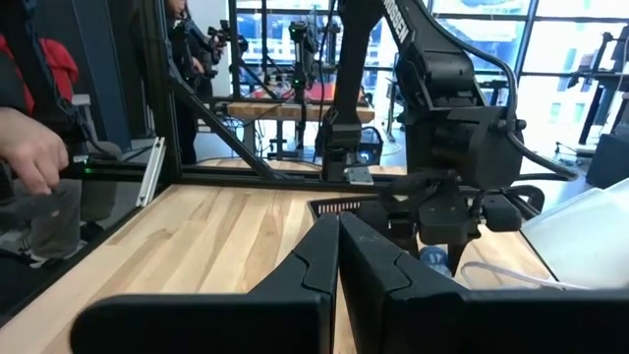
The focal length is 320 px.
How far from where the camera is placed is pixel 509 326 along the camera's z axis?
0.114 feet

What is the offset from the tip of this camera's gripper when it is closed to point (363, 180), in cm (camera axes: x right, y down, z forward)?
(9.8, -0.5, 58.4)

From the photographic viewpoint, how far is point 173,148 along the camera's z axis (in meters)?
0.677

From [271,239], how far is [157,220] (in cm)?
21.1

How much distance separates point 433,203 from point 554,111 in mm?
4517

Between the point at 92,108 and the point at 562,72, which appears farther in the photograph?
the point at 562,72

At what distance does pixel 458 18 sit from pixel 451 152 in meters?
4.285

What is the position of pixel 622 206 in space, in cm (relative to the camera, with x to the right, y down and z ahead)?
(31.7, 3.3, 32.3)

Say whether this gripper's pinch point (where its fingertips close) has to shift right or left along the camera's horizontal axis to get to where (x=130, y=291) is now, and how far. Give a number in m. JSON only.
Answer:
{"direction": "left", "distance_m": 0.238}

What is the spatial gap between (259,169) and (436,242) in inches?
17.59

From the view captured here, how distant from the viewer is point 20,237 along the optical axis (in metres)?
1.270

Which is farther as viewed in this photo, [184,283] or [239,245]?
[239,245]

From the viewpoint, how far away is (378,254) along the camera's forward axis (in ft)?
0.244

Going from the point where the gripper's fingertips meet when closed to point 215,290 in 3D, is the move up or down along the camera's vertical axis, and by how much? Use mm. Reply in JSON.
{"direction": "down", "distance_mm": 129}

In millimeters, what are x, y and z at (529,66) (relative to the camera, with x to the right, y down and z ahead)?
(2623, -1302, 3827)

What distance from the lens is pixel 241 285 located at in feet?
1.354

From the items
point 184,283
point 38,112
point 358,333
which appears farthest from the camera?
point 38,112

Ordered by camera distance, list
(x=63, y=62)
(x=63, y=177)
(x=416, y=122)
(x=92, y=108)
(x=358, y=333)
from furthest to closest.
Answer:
(x=92, y=108)
(x=63, y=62)
(x=63, y=177)
(x=416, y=122)
(x=358, y=333)

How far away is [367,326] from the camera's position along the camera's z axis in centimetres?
7.6

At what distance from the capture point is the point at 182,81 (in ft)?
2.103

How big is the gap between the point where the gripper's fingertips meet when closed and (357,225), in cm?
1.7

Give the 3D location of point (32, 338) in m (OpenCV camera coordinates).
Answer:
(-0.289, 0.170, 0.327)

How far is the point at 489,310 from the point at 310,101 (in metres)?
1.723

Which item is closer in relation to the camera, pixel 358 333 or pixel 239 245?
pixel 358 333

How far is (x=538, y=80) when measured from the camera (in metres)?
3.746

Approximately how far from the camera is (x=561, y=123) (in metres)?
3.794

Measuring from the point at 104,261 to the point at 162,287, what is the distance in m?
0.114
